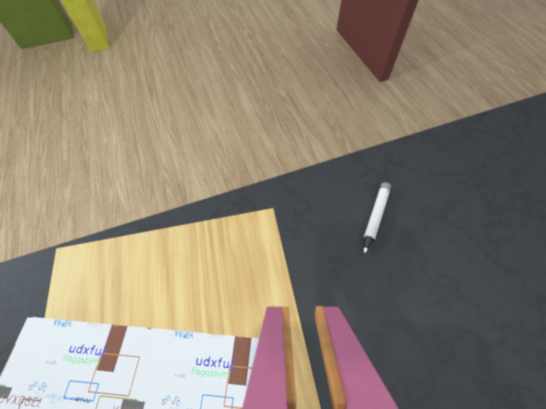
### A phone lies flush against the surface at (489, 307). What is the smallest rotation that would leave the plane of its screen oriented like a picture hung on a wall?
Around 90 degrees.

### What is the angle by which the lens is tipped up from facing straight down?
Around 30 degrees.

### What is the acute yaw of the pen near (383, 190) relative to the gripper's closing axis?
Around 66 degrees.

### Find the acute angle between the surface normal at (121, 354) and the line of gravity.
Around 0 degrees.

